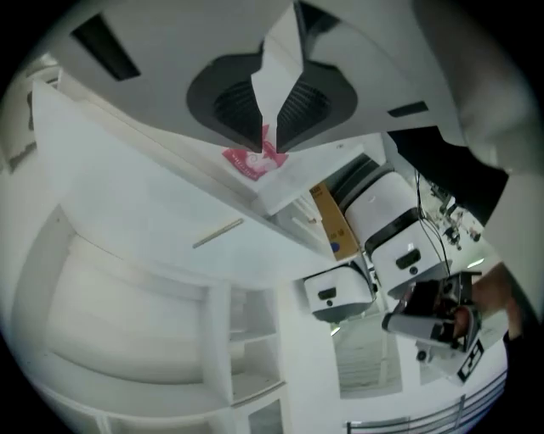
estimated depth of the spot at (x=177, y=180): 5.7 inches
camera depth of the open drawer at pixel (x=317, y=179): 9.0 inches
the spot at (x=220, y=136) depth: 2.9 inches
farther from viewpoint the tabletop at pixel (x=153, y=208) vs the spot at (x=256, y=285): The spot at (x=256, y=285)
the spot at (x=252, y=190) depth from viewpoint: 13.1 inches
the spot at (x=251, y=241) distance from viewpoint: 10.7 inches
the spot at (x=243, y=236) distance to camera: 9.9 inches
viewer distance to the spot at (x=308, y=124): 2.5 inches
